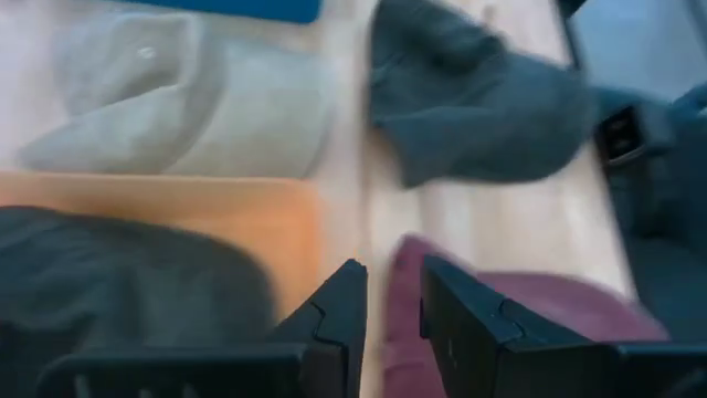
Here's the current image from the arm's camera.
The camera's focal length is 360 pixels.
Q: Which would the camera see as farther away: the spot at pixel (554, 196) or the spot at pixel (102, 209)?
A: spot at pixel (554, 196)
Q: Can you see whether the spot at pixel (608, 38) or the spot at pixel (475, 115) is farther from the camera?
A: spot at pixel (608, 38)
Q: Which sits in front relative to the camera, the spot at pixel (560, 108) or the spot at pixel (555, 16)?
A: spot at pixel (560, 108)
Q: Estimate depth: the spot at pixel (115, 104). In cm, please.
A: 22.9
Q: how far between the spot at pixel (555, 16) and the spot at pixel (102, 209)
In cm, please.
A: 47.6
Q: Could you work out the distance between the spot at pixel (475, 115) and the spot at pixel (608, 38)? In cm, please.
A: 184.3
